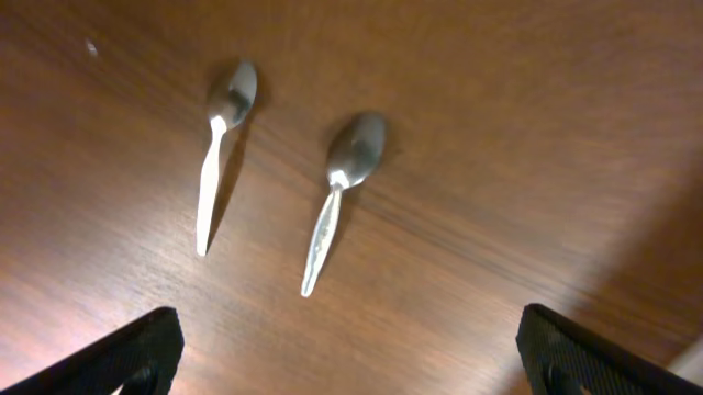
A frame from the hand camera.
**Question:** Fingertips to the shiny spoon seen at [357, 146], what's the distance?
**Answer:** 12.1 centimeters

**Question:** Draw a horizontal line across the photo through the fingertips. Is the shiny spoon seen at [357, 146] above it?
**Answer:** yes

